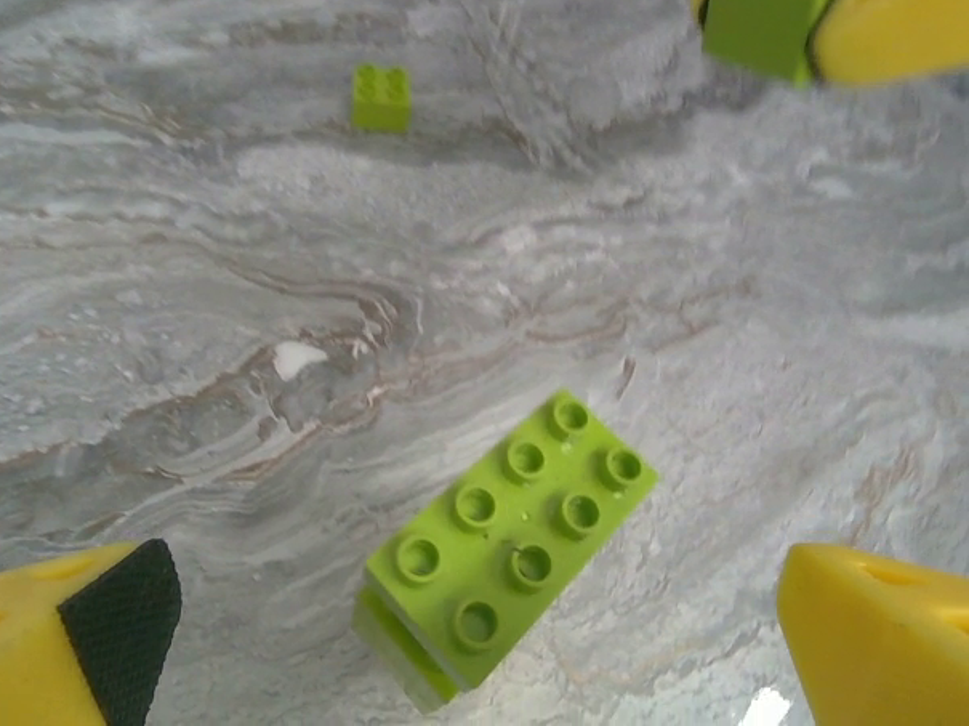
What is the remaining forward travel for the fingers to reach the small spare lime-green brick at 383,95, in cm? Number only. 30.1
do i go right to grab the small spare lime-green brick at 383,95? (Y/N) N
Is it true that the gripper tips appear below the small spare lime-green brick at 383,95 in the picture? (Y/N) Y
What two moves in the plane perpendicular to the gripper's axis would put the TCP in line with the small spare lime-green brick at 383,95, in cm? left by 4.9, then up by 4.6
